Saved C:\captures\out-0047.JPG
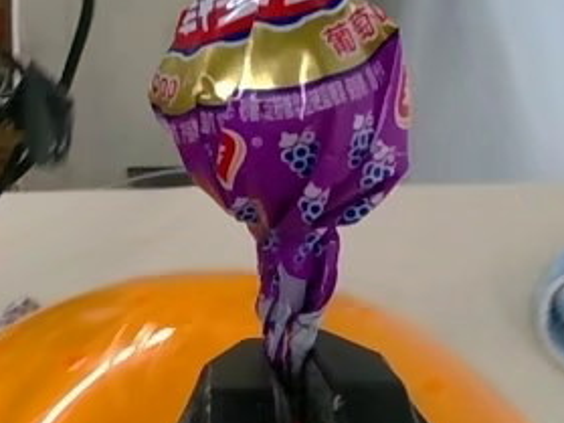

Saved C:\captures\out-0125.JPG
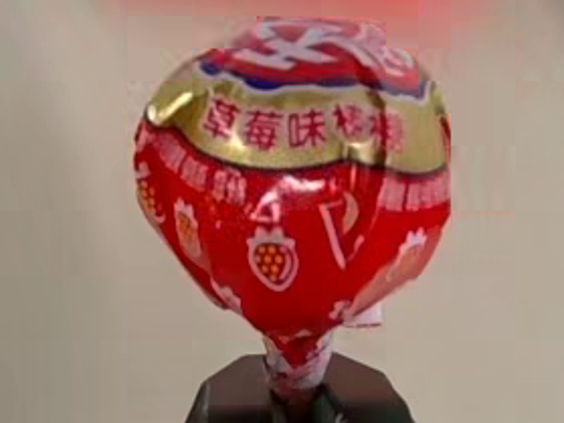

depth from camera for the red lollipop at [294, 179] approx. 71 mm
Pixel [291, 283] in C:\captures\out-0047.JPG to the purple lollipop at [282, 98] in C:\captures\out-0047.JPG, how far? approx. 21 mm
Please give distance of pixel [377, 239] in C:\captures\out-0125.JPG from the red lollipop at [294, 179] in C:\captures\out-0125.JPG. approx. 9 mm
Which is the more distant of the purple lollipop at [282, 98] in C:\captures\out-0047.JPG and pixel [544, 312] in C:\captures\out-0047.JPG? pixel [544, 312] in C:\captures\out-0047.JPG
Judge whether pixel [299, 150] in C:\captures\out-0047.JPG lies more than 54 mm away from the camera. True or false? true
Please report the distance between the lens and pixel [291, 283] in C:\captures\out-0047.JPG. approx. 91 mm
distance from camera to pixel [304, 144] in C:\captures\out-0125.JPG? approx. 72 mm
